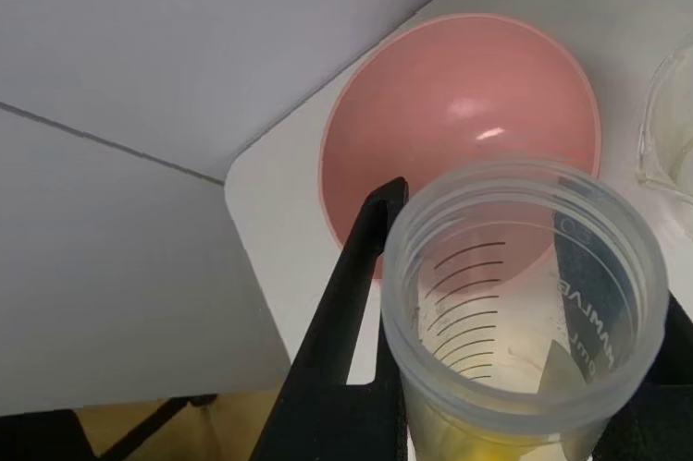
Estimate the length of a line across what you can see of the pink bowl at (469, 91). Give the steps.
Real size ≈ 14.5 cm
Edges: (321, 149), (586, 77)
Size in the image = sqrt((586 - 321)^2 + (149 - 77)^2) = 275 px
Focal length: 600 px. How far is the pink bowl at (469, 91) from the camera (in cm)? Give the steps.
Depth = focal length * real size / size in the image = 600 * 14.5 / 275 = 31.6 cm
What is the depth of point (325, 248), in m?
0.41
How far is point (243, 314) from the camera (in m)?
0.70
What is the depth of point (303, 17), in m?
0.36
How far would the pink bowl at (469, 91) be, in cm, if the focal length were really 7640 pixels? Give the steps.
Depth = focal length * real size / size in the image = 7640 * 14.5 / 275 = 402.8 cm
